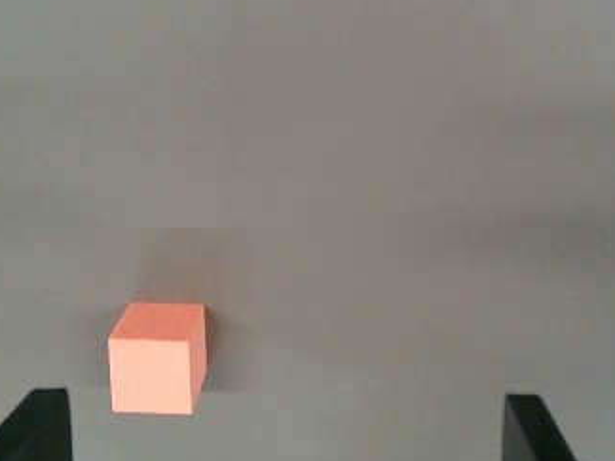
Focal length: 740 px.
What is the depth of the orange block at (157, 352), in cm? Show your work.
Actual span ≈ 8.3 cm
Edge pixels: (157, 302), (157, 412)
Span in the image = 412 - 302 = 110 px
Distance from the camera = focal length × actual span / span in the image = 740 × 8.3 / 110 = 55.8 cm
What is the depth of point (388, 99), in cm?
54.5
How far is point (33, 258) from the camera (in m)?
0.582
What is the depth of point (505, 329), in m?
0.596
